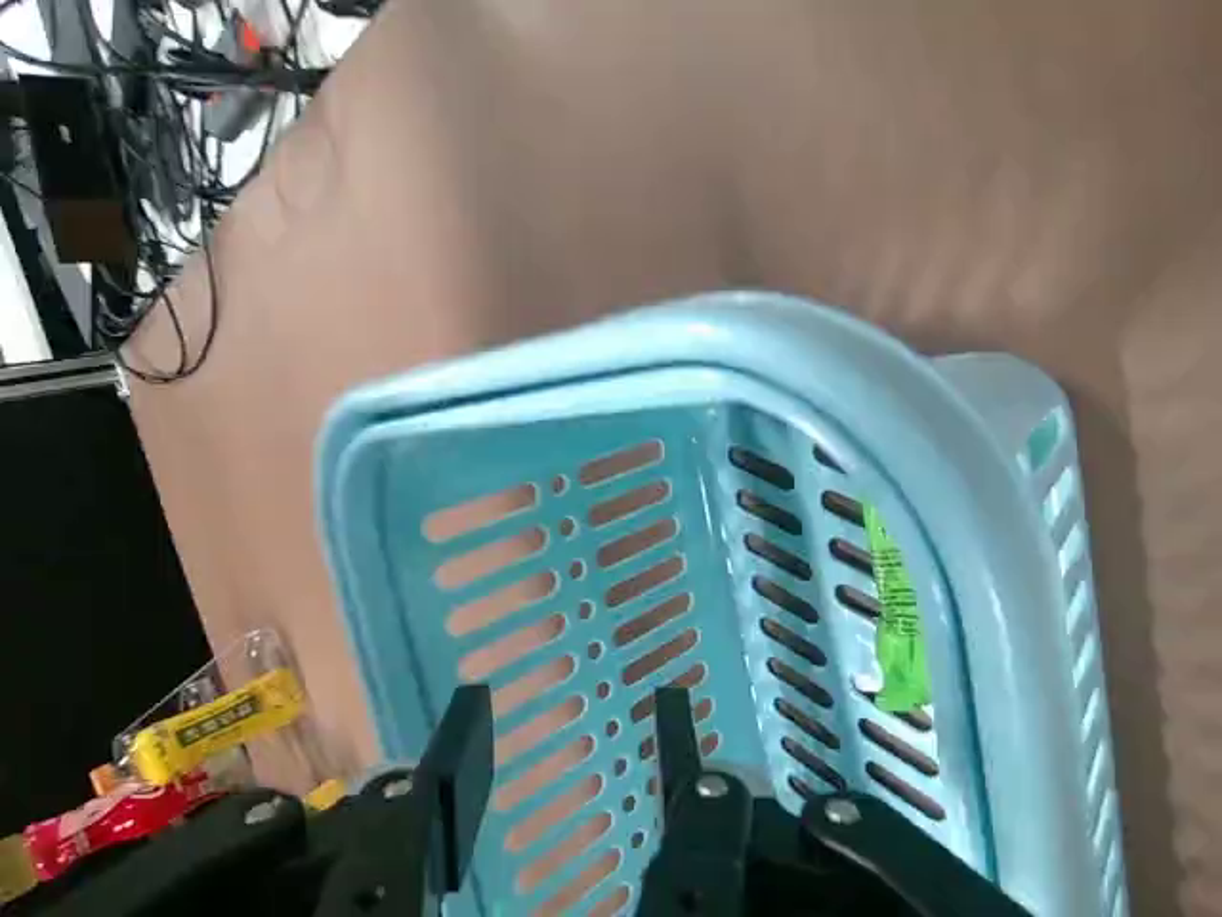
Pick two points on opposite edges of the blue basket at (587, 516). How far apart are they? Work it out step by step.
Real size ≈ 26.3 cm
Edge pixels: (344, 605), (1095, 605)
Apparent size = 1095 − 344 = 751 px
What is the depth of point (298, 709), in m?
0.90
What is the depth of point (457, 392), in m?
0.18
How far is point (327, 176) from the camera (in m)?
0.55
